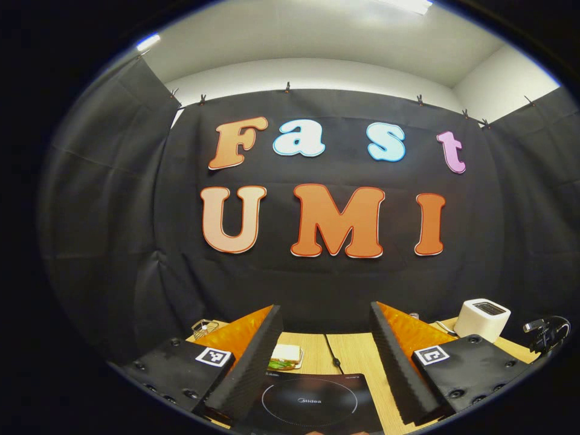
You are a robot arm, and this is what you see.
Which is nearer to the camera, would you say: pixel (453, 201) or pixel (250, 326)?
Of pixel (453, 201) and pixel (250, 326), the one in front from the camera's view is pixel (250, 326).

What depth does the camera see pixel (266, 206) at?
The picture puts pixel (266, 206) at a depth of 719 mm.

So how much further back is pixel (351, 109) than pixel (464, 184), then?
The depth of pixel (351, 109) exceeds that of pixel (464, 184) by 181 mm.

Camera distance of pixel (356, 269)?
In camera coordinates, pixel (356, 269) has a depth of 631 mm.

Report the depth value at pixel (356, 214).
From where the picture was taken, pixel (356, 214) is about 644 mm away.

